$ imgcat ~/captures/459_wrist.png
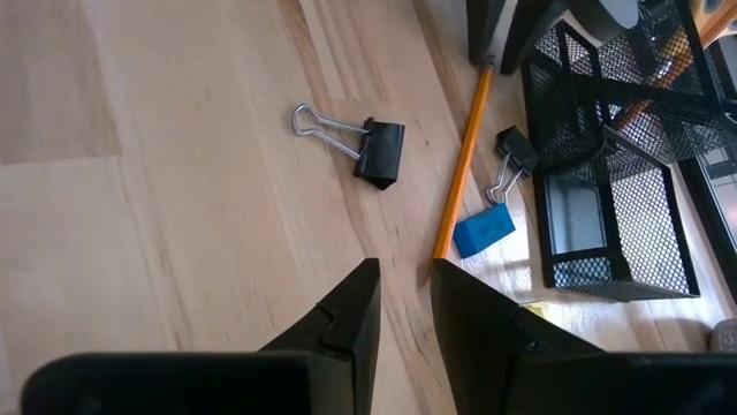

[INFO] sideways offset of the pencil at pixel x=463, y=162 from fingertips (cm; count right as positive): +4
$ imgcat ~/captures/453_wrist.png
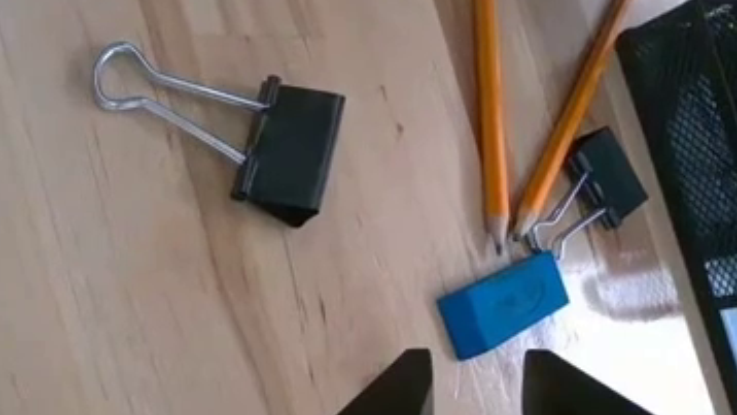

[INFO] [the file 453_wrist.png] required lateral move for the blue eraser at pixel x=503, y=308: right
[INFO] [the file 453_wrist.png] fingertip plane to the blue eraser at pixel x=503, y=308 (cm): 9
